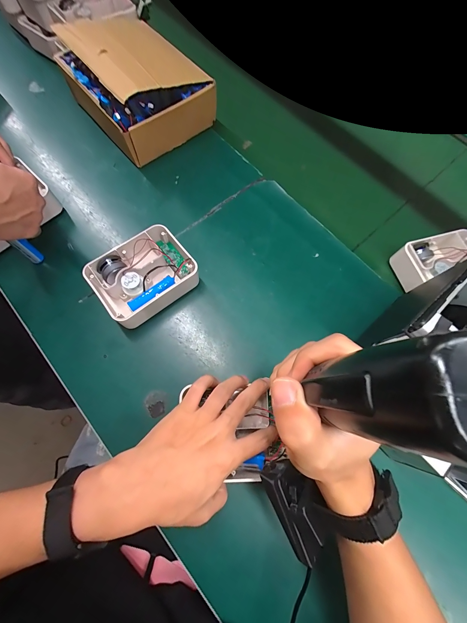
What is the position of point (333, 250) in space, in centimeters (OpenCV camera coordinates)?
(16.1, -9.9, 41.2)

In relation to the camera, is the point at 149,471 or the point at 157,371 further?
the point at 157,371

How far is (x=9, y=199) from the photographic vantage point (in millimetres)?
274

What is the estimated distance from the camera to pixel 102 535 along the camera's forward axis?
0.201m

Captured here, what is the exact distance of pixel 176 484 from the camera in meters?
0.221

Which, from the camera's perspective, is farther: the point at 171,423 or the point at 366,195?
the point at 366,195

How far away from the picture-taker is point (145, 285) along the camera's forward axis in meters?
0.351

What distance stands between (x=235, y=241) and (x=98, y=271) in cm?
20.4

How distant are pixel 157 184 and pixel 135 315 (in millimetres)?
254

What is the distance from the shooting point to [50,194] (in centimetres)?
37.9

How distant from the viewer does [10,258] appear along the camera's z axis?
14.86 inches

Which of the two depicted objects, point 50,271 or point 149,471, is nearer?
point 149,471

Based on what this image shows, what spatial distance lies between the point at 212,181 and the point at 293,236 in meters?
0.181

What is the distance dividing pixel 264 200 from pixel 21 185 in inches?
12.83

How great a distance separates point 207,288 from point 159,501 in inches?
10.06

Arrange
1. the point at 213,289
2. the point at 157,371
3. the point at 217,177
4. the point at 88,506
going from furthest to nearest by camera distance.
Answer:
the point at 217,177
the point at 213,289
the point at 157,371
the point at 88,506

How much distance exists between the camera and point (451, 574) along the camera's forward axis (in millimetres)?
289

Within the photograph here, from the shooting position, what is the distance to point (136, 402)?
0.324 m

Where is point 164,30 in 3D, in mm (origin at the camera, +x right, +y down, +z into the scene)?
(-140, -569, 515)

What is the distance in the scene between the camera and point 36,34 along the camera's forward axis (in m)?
0.488

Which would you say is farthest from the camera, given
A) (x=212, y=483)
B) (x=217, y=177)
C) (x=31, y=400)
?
(x=31, y=400)

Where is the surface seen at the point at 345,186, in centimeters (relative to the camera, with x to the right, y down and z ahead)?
(21.1, -23.5, 47.9)

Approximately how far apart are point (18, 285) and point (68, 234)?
0.105 m
